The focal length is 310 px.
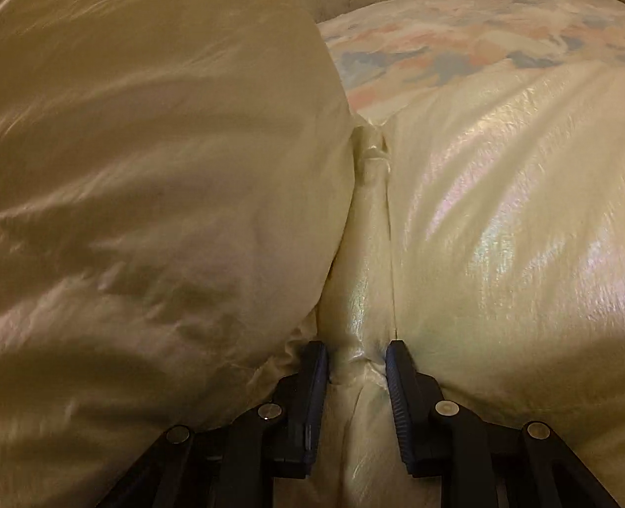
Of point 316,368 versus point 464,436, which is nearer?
point 464,436

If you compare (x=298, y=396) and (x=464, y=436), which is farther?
(x=298, y=396)

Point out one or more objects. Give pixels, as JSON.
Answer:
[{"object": "cream garment", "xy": [563, 237]}]

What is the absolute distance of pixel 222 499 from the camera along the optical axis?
4.5 cm

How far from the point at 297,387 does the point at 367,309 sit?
0.041m

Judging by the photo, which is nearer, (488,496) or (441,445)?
(488,496)

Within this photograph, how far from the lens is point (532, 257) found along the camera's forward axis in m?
0.082

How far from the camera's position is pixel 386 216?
128 mm

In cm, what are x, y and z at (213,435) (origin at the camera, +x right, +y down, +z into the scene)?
(-2.8, 4.7, 6.7)

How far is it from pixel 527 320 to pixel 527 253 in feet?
0.078

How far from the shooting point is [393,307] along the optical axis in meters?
0.110

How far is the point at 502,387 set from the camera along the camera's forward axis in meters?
0.075

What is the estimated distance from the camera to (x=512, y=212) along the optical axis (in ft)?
0.304

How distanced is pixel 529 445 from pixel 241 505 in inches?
2.62

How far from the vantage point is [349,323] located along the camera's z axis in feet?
0.363

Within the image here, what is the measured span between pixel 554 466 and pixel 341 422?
0.233ft

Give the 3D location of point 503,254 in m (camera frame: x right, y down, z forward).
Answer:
(0.064, -0.001, 0.088)

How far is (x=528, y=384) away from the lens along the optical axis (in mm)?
70
